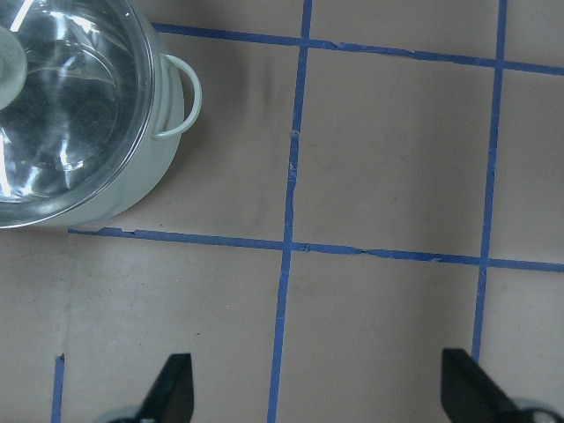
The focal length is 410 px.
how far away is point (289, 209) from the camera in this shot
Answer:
roughly 470 millimetres
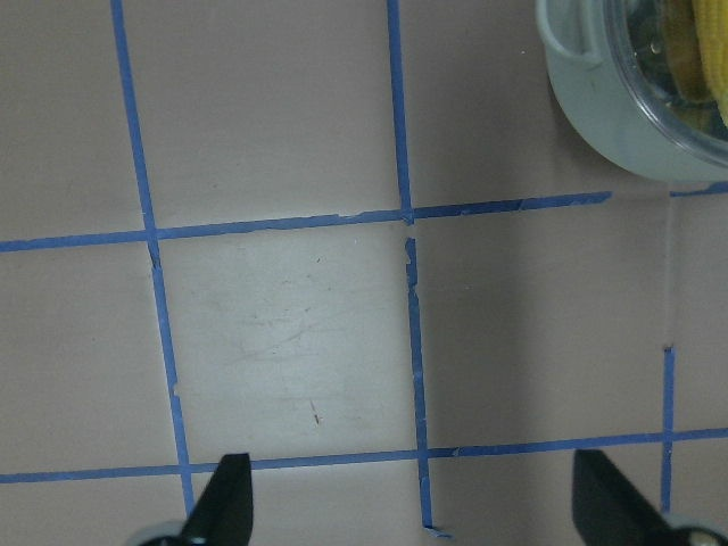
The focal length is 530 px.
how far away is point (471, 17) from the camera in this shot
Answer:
roughly 444 millimetres
